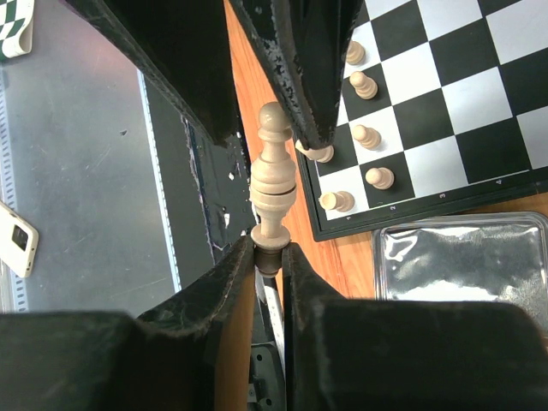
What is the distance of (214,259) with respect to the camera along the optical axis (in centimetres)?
38.6

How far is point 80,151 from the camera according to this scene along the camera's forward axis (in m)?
0.519

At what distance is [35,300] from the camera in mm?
572

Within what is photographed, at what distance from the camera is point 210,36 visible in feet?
0.369

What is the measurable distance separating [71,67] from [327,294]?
0.590 m

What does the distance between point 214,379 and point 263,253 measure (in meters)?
0.077

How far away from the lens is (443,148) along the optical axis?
0.251 meters

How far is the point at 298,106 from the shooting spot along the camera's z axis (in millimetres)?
94

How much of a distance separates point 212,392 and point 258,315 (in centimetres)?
30.5

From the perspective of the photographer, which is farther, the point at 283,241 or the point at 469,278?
the point at 469,278

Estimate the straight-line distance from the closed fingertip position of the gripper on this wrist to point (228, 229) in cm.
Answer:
23.5

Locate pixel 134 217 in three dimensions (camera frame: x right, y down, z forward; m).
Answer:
(-0.170, 0.015, 0.455)

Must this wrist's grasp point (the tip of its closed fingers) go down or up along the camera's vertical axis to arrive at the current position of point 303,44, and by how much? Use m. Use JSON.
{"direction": "up", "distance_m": 0.055}

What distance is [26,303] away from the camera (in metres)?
0.588

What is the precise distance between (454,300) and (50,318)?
281mm

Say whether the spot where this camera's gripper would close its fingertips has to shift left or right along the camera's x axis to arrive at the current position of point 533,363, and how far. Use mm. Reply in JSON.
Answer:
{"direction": "right", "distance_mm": 24}

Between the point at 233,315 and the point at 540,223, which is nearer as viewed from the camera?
the point at 233,315

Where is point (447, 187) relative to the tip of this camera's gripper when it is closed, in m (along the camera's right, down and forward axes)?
(0.122, -0.029, 0.101)

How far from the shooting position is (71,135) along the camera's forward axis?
53.3cm

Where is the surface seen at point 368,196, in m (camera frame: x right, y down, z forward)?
(0.073, -0.007, 0.280)

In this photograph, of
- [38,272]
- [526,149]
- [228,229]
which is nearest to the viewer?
[526,149]

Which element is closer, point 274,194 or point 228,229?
point 274,194

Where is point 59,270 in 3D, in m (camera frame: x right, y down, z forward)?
(-0.312, 0.094, 0.541)

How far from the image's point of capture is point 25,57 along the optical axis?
0.612 meters

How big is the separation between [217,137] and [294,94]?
1.54 inches

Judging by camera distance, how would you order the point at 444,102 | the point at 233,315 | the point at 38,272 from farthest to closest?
the point at 38,272 > the point at 444,102 > the point at 233,315

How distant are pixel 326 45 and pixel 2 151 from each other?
2.393 feet
